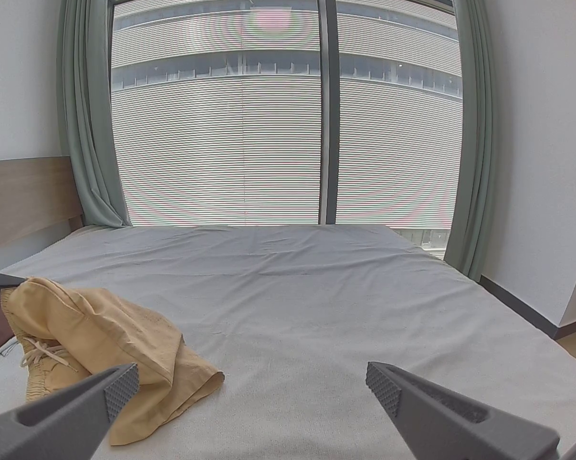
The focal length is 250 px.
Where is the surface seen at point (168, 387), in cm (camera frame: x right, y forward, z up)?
(-17.4, 30.1, -23.9)

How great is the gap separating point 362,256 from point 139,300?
83.1cm

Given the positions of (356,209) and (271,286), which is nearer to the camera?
(271,286)

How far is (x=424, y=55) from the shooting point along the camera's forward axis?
1.35m

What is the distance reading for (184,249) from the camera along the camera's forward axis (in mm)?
1007

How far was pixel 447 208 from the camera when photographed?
160.3 cm

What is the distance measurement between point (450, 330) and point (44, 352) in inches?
34.17

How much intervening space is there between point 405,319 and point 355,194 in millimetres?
1043

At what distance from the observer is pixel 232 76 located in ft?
4.40

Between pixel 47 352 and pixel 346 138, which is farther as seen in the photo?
pixel 346 138

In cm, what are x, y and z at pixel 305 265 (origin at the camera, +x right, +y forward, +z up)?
(6.3, 89.6, -12.7)

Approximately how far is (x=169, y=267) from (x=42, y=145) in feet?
3.89

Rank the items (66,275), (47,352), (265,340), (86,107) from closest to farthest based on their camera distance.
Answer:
(47,352)
(265,340)
(66,275)
(86,107)

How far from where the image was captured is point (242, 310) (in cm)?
59.9

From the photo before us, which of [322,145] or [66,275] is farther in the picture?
[322,145]

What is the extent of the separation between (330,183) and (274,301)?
3.239 feet

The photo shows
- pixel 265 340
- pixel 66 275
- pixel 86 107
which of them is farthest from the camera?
pixel 86 107

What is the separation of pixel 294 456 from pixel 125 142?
169.9 cm

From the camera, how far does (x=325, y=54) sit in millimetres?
1324

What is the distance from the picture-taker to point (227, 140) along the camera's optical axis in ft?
4.70

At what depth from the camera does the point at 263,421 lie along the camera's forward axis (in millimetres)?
309

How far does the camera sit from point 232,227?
138.8 cm

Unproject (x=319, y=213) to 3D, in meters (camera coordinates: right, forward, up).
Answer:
(0.205, 1.616, 0.106)
